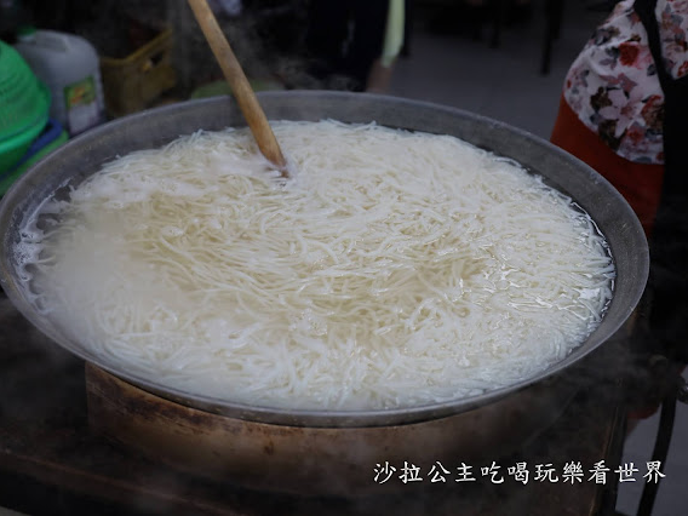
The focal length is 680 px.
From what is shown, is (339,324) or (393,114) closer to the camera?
(339,324)

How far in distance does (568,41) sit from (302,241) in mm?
7989

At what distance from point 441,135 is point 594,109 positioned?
657 millimetres

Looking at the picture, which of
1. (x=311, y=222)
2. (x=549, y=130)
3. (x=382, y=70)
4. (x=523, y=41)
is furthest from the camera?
(x=523, y=41)

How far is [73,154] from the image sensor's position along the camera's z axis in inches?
87.5

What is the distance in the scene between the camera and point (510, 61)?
829 cm

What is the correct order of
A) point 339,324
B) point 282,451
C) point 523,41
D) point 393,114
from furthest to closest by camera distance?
point 523,41
point 393,114
point 339,324
point 282,451

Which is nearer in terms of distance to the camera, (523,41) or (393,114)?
(393,114)

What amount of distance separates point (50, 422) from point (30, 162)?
6.55ft

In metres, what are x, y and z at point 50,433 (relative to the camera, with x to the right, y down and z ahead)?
(-0.75, 0.45, 1.75)

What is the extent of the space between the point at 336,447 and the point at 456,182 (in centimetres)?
124

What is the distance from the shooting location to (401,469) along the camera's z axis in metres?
1.54

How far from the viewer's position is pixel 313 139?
8.78 ft

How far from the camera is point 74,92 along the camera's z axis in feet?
13.2

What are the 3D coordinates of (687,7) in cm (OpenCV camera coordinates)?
(122, -89, 239)

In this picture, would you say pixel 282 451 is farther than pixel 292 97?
No

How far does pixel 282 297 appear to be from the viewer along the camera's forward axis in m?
1.86

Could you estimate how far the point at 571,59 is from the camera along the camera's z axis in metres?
8.37

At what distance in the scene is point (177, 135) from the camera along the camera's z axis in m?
2.62

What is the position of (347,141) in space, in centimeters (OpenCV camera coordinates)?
(1, -46, 267)

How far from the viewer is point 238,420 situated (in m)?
1.46

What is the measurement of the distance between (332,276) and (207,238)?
45 centimetres

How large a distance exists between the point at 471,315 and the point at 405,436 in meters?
0.47
